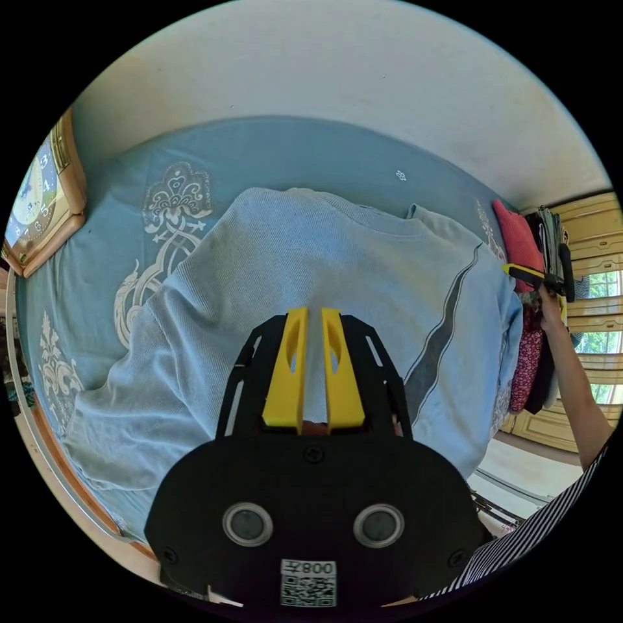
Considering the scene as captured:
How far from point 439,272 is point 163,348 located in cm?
44.1

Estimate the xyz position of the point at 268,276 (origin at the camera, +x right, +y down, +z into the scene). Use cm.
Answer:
(-5.5, -4.8, 20.6)

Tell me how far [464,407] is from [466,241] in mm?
404

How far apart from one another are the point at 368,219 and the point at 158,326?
31.8 centimetres

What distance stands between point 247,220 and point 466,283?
0.44m

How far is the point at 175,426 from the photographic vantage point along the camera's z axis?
0.564 feet

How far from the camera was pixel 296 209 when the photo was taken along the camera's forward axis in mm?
212

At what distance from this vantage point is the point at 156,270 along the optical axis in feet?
0.58

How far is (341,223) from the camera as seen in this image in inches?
9.10

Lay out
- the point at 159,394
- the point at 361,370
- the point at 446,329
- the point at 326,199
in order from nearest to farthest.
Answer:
the point at 361,370 → the point at 159,394 → the point at 326,199 → the point at 446,329

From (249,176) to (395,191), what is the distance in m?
0.25

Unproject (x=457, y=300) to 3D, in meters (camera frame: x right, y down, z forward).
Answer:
(0.291, -0.034, 0.304)

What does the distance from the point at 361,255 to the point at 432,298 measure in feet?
0.51

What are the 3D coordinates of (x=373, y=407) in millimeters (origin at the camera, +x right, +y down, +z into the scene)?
(23, 36, 65)

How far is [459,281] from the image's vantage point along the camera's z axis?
306 mm

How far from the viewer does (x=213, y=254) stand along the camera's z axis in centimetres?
18.5

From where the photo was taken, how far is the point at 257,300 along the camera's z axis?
20.3 cm

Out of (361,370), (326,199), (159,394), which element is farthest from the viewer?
(326,199)

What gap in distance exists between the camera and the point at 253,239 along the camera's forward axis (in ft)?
0.65

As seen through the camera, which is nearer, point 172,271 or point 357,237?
point 172,271

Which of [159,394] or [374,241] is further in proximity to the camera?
[374,241]

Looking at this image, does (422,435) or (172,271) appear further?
(422,435)

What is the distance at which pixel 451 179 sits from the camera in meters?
0.34
